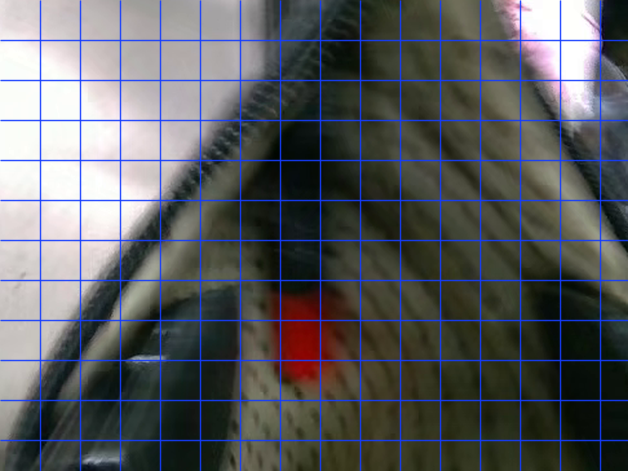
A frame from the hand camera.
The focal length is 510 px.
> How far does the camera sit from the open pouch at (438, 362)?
around 0.114 metres
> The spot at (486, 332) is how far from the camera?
around 0.103 metres
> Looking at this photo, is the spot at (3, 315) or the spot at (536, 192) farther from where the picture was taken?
the spot at (3, 315)
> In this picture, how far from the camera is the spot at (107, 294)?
around 0.071 metres
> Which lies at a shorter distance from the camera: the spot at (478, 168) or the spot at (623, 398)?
the spot at (623, 398)
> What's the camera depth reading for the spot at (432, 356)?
around 0.115 metres
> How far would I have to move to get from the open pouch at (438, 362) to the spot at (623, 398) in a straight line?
around 0.049 metres
